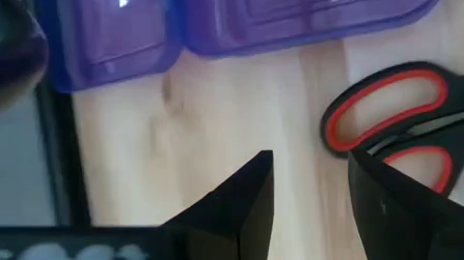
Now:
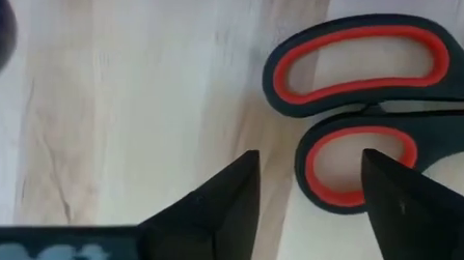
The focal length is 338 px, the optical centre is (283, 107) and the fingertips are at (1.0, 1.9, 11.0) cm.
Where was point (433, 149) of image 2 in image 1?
[462, 152]
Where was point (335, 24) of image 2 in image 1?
[358, 85]
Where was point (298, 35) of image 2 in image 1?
[335, 101]
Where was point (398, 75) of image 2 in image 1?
[415, 106]
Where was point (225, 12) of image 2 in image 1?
[283, 102]
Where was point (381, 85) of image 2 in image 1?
[404, 117]
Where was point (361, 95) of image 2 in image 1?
[393, 129]
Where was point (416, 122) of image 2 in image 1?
[440, 135]
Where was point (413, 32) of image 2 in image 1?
[412, 74]
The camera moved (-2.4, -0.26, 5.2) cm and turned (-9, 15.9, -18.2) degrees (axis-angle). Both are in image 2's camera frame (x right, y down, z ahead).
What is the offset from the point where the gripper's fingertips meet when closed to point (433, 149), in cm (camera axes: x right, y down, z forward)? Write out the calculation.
Match in image 1: (462, 152)
Lens distortion: small
Without the rotation = (462, 152) rotated by (9, -15.9, 18.2) degrees = (342, 131)
Parallax in x = 342 - 433 = -91 px
Pixels from centre = 342 - 283 = 59 px
Depth = (focal length × move right - pixels from centre × move ahead) / parallax = (338 × (-2.4) - 59 × 5.2) / (-91) = (-811.2 - 306.8) / (-91) = -1118 / (-91) = 12.3 cm
Right of the camera = (x - centre x) × depth / focal length = (433 - 283) × 12.3 / 338 = 5.5 cm
Down from the camera = (y - centre y) × depth / focal length = (149 - 107) × 12.3 / 338 = 1.5 cm
From the fingertips = (right, down, depth) - fingertips = (5.5, 1.5, 12.3) - (1.0, 1.9, 11.0) = (4.5, -0.4, 1.3) cm
Would the fingertips close on that exact spot? maybe
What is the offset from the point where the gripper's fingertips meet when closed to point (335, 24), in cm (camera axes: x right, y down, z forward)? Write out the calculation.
Match in image 1: (358, 85)
Lens distortion: small
Without the rotation = (358, 85) rotated by (9, -15.9, 18.2) degrees = (276, 42)
Parallax in x = 276 - 335 = -59 px
Pixels from centre = 276 - 283 = -7 px
Depth = (focal length × move right - pixels from centre × move ahead) / parallax = (338 × (-2.4) - (-7) × 5.2) / (-59) = (-811.2 - (-36.4)) / (-59) = -774.8 / (-59) = 13.1 cm
Right of the camera = (x - centre x) × depth / focal length = (335 - 283) × 13.1 / 338 = 2.0 cm
Down from the camera = (y - centre y) × depth / focal length = (24 - 107) × 13.1 / 338 = -3.2 cm
From the fingertips = (right, down, depth) - fingertips = (2.0, -3.2, 13.1) - (1.0, 1.9, 11.0) = (1.0, -5.1, 2.1) cm
Would the fingertips close on that exact spot? no
